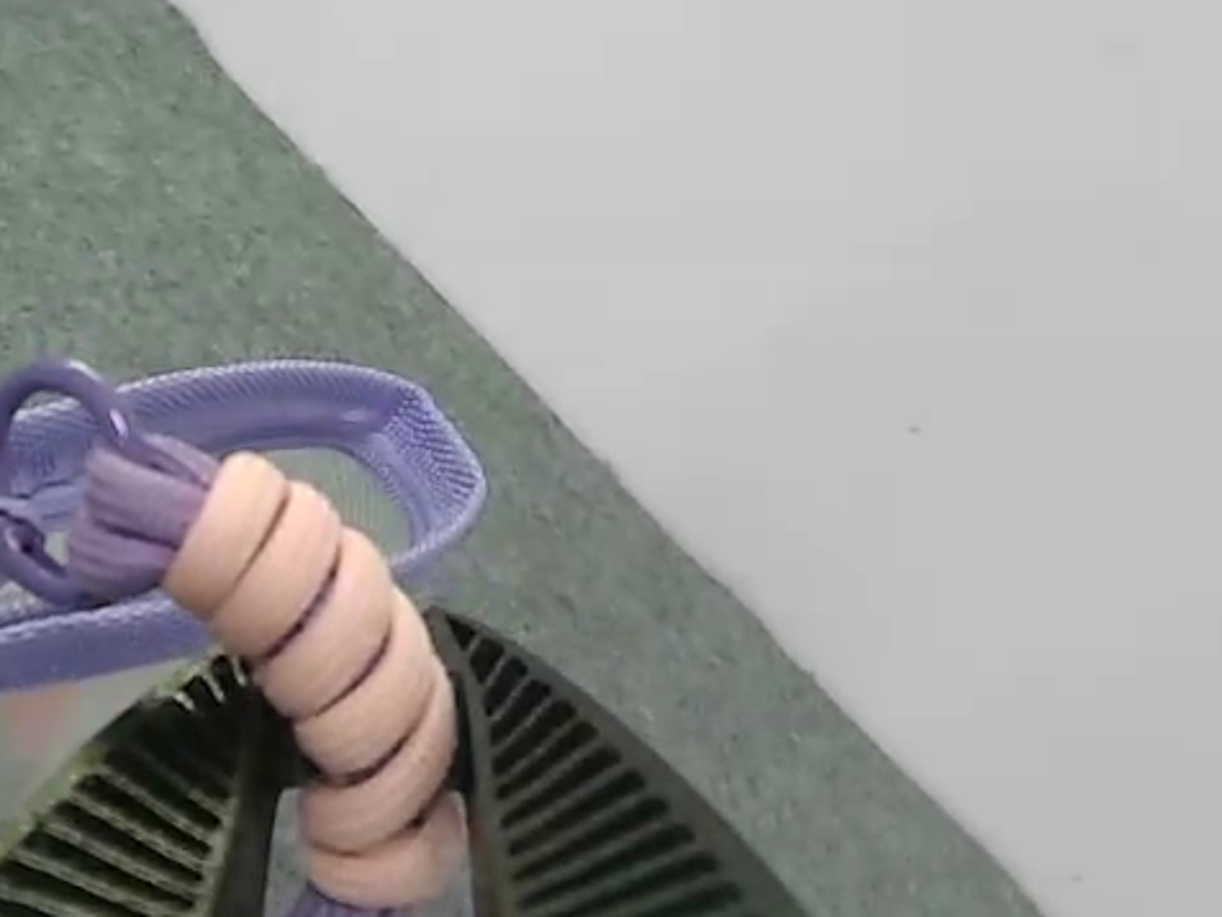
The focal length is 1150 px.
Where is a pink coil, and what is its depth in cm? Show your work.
Pixel: (270, 556)
Edges: (223, 463), (438, 892)
Apparent size = sqrt((438 - 223)**2 + (892 - 463)**2) = 480 px
Real size ~ 4.4 cm
Distance = focal length * real size / apparent size = 1150 * 4.4 / 480 = 10.5 cm
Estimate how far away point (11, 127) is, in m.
0.495
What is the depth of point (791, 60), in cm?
48.5
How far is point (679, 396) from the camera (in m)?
0.569
